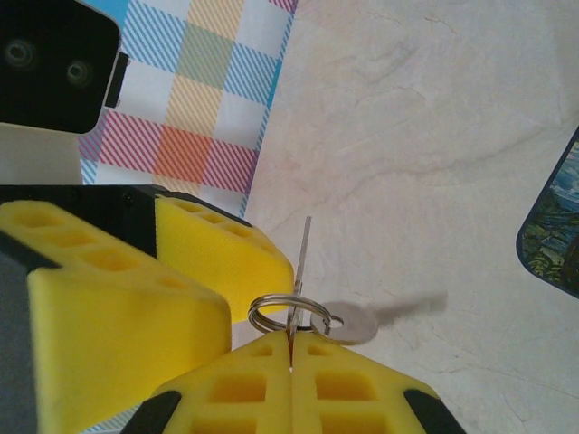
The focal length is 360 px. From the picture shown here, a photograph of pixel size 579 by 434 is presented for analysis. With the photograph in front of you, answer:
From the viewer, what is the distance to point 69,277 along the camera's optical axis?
0.066 meters

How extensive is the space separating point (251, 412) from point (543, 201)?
14.0 cm

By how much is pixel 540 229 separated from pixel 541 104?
0.127 meters

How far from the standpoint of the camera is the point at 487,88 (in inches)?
10.09

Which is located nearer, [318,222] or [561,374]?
[561,374]

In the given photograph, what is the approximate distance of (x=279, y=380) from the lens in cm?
6.8

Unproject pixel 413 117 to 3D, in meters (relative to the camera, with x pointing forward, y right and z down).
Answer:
(0.315, 0.115, -0.090)

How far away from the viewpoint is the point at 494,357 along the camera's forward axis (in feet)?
0.725

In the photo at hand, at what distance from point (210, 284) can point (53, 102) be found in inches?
3.22

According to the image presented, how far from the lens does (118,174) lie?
600mm

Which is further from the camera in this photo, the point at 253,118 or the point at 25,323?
the point at 253,118

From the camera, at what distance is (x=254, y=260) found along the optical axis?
0.124 meters

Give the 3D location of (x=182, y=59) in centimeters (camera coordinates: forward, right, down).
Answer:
(59.9, -17.5, -27.0)

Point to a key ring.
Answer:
[289, 315]

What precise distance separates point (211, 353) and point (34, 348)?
33 mm

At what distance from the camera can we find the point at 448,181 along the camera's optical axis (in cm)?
27.3

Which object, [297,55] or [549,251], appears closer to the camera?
[549,251]

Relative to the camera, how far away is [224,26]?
2.018 feet
